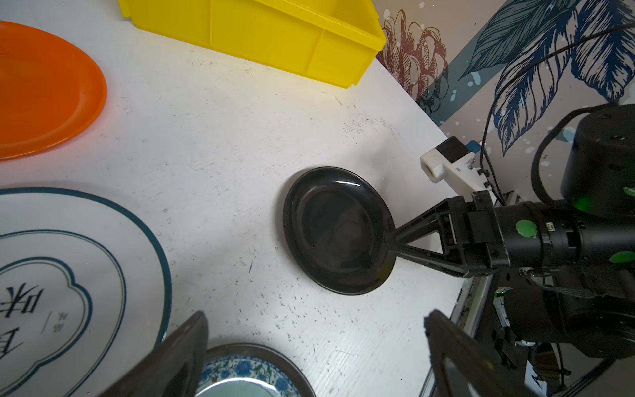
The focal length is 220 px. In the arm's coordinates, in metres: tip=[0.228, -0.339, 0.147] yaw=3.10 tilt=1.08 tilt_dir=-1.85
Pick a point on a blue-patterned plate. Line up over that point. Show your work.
Blue-patterned plate: at (245, 370)
Spot straight below the gripper: (255, 332)
Error right in the picture ≈ -0.006 m
Error up in the picture ≈ -0.024 m
Picture right, in the arm's axes = (cos(yaw), sin(yaw)) = (cos(3.10), sin(3.10)) = (-0.999, 0.042)
Picture up, in the arm's axes = (-sin(yaw), cos(yaw)) = (-0.042, -0.999)
Move = error right × picture right + error up × picture up = -0.006 × (-0.999, 0.042) + (-0.024) × (-0.042, -0.999) = (0.007, 0.024) m
New position = tip + move = (0.228, -0.339) + (0.007, 0.024) = (0.235, -0.315) m
Length of the move = √(0.007² + 0.024²) = 0.025 m
Already lined up (within 0.02 m)? 0.025 ≥ 0.02, so no
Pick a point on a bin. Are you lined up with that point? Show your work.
Bin: at (318, 39)
Spot straight below the gripper: (255, 332)
Error right in the picture ≈ 0.027 m
Error up in the picture ≈ 0.351 m
Picture right, in the arm's axes = (cos(yaw), sin(yaw)) = (cos(3.10), sin(3.10)) = (-0.999, 0.042)
Picture up, in the arm's axes = (-sin(yaw), cos(yaw)) = (-0.042, -0.999)
Move = error right × picture right + error up × picture up = 0.027 × (-0.999, 0.042) + 0.351 × (-0.042, -0.999) = (-0.042, -0.350) m
New position = tip + move = (0.228, -0.339) + (-0.042, -0.350) = (0.186, -0.689) m
Length of the move = √((-0.042)² + (-0.350)²) = 0.353 m
Lined up (within 0.02 m)? 0.353 ≥ 0.02, so no
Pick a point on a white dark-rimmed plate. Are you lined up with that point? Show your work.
White dark-rimmed plate: at (87, 287)
Spot straight below the gripper: (255, 332)
Error right in the picture ≈ -0.130 m
Error up in the picture ≈ 0.026 m
Picture right, in the arm's axes = (cos(yaw), sin(yaw)) = (cos(3.10), sin(3.10)) = (-0.999, 0.042)
Picture up, in the arm's axes = (-sin(yaw), cos(yaw)) = (-0.042, -0.999)
Move = error right × picture right + error up × picture up = -0.130 × (-0.999, 0.042) + 0.026 × (-0.042, -0.999) = (0.129, -0.031) m
New position = tip + move = (0.228, -0.339) + (0.129, -0.031) = (0.357, -0.370) m
Length of the move = √(0.129² + (-0.031)²) = 0.133 m
Lined up (within 0.02 m)? 0.133 ≥ 0.02, so no
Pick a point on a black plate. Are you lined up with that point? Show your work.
Black plate: at (338, 222)
Spot straight below the gripper: (255, 332)
Error right in the picture ≈ 0.086 m
Error up in the picture ≈ 0.115 m
Picture right, in the arm's axes = (cos(yaw), sin(yaw)) = (cos(3.10), sin(3.10)) = (-0.999, 0.042)
Picture up, in the arm's axes = (-sin(yaw), cos(yaw)) = (-0.042, -0.999)
Move = error right × picture right + error up × picture up = 0.086 × (-0.999, 0.042) + 0.115 × (-0.042, -0.999) = (-0.091, -0.111) m
New position = tip + move = (0.228, -0.339) + (-0.091, -0.111) = (0.137, -0.450) m
Length of the move = √((-0.091)² + (-0.111)²) = 0.144 m
Lined up (within 0.02 m)? 0.144 ≥ 0.02, so no
